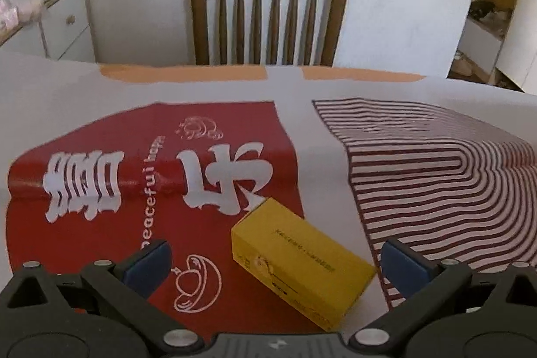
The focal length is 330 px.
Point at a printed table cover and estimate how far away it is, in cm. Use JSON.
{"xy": [62, 100], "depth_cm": 27.7}
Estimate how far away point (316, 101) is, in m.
0.303
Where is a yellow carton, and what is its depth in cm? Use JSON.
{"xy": [302, 263], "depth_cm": 14.7}
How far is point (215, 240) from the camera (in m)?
0.183
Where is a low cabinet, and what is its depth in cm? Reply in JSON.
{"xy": [66, 17], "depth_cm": 62.5}
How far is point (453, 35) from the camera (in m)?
1.033
